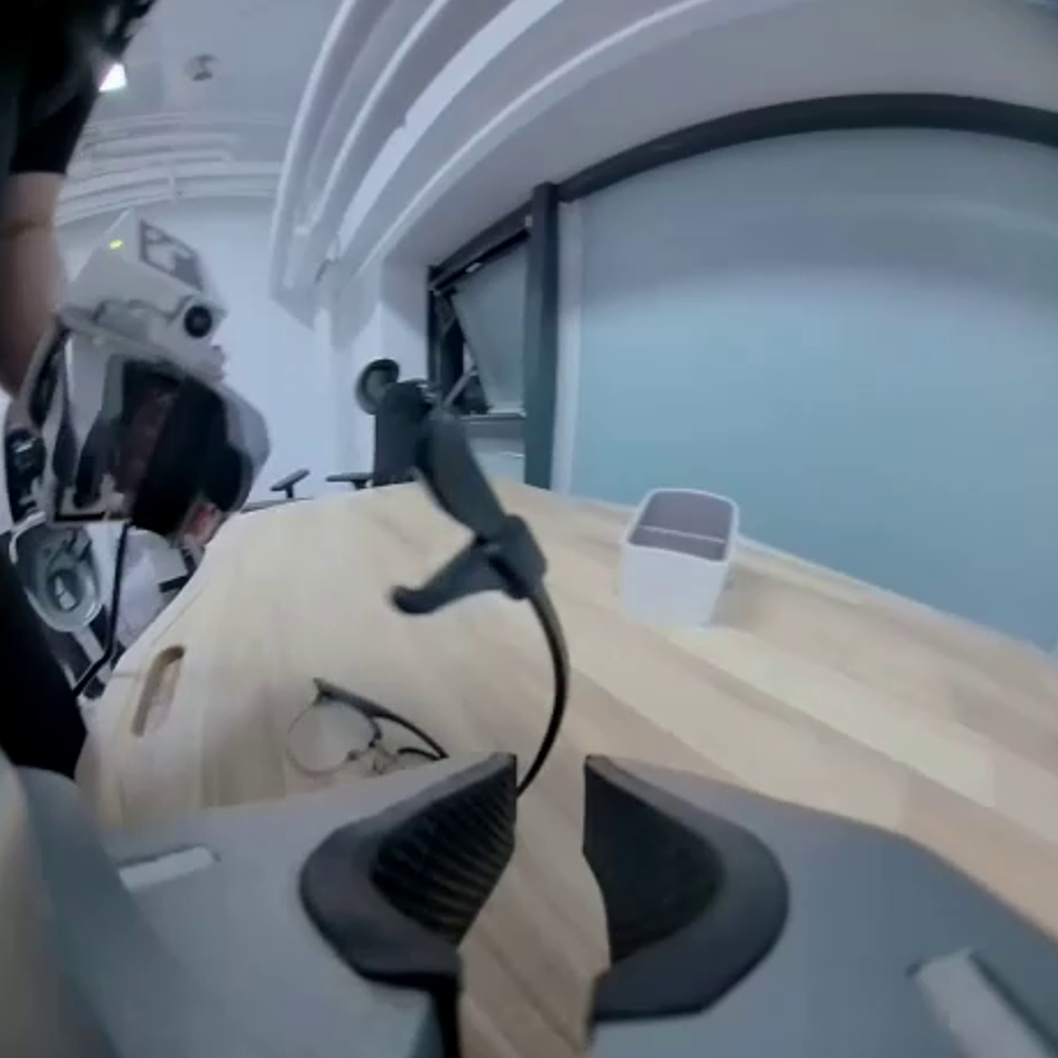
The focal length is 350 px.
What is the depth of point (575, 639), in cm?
27.0
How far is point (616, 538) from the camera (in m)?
0.51
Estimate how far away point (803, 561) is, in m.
0.45
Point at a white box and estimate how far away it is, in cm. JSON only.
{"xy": [678, 591], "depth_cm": 28.0}
